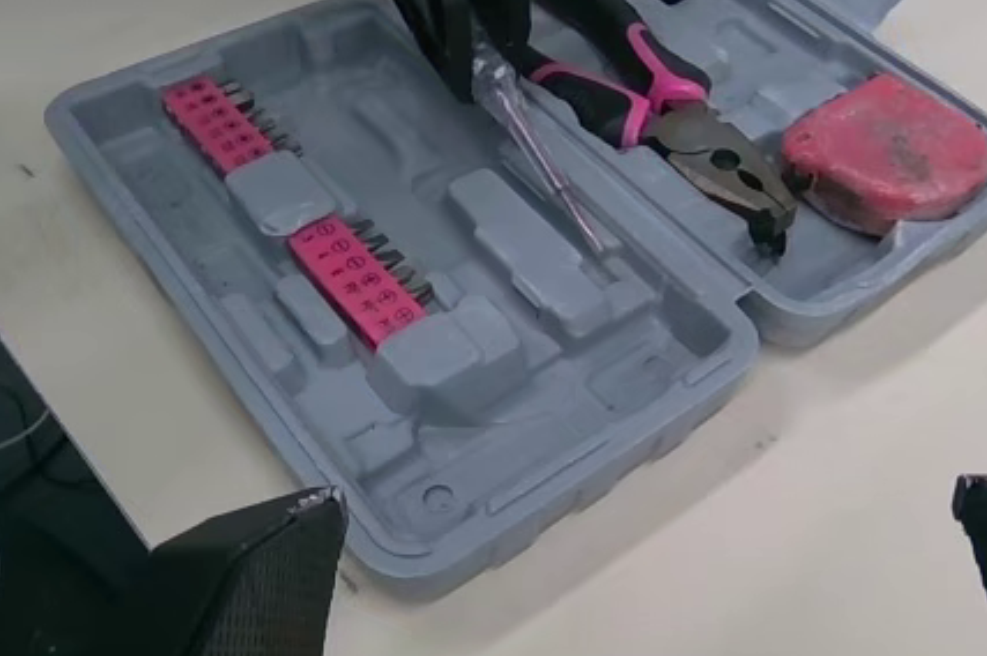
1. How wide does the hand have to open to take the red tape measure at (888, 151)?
6.1 cm.
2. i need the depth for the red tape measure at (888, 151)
28.5 cm.
